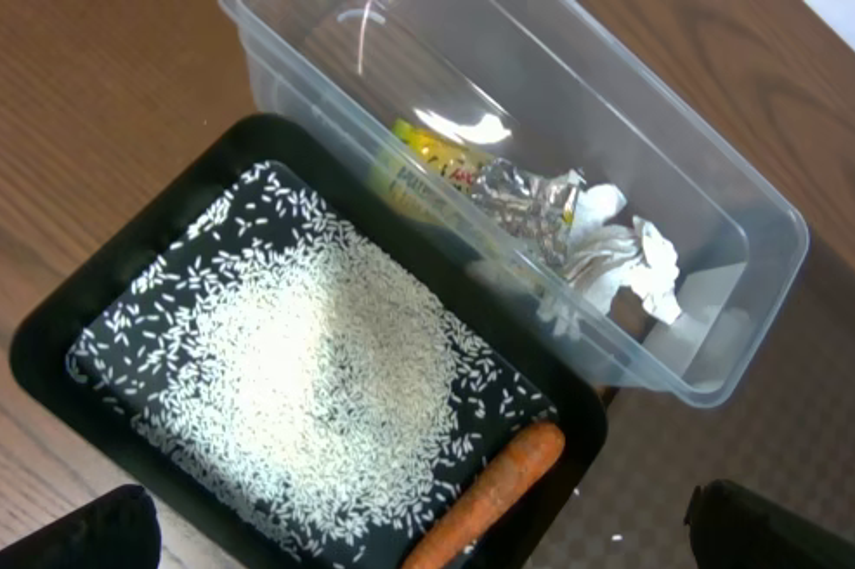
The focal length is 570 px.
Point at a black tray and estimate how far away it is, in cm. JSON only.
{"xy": [264, 139], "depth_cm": 32.2}
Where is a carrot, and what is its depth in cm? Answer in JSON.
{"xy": [529, 453], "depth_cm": 32.3}
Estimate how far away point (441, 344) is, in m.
0.34
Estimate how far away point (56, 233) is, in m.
0.30
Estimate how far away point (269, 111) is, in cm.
32.7
